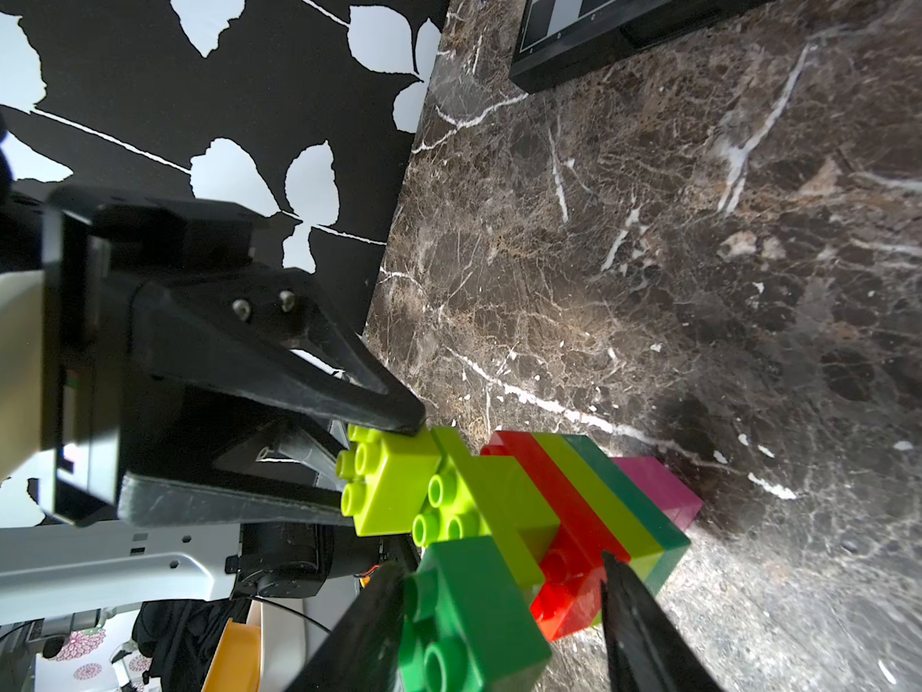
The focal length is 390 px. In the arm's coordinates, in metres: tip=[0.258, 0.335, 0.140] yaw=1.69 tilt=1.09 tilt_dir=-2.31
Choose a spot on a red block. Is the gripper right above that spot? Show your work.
Red block: at (568, 601)
Where the gripper would land: (502, 577)
Gap right in the picture ≈ -0.008 m, after correcting for the viewing angle (in raw pixels, the point is right of the landing spot)
Gap up in the picture ≈ -0.012 m
Picture right, in the arm's axes = (cos(yaw), sin(yaw)) = (cos(1.69), sin(1.69)) = (-0.119, 0.993)
Picture up, in the arm's axes = (-sin(yaw), cos(yaw)) = (-0.993, -0.119)
Move = gap right × picture right + gap up × picture up = -0.008 × (-0.119, 0.993) + (-0.012) × (-0.993, -0.119) = (0.013, -0.007) m
Target = tip + move = (0.258, 0.335) + (0.013, -0.007) = (0.271, 0.328) m
Distance to move = √(0.013² + (-0.007)²) = 0.015 m
Lined up (within 0.02 m)? 0.015 < 0.02, so yes
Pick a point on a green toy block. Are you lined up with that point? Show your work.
Green toy block: at (472, 640)
Where the gripper would land: (502, 577)
Gap right in the picture ≈ 0.007 m, after correcting for the viewing angle (in raw pixels, the point is left of the landing spot)
Gap up in the picture ≈ -0.008 m
Picture right, in the arm's axes = (cos(yaw), sin(yaw)) = (cos(1.69), sin(1.69)) = (-0.119, 0.993)
Picture up, in the arm's axes = (-sin(yaw), cos(yaw)) = (-0.993, -0.119)
Move = gap right × picture right + gap up × picture up = 0.007 × (-0.119, 0.993) + (-0.008) × (-0.993, -0.119) = (0.007, 0.008) m
Target = tip + move = (0.258, 0.335) + (0.007, 0.008) = (0.265, 0.343) m
Distance to move = √(0.007² + 0.008²) = 0.011 m
Lined up (within 0.02 m)? 0.011 < 0.02, so yes
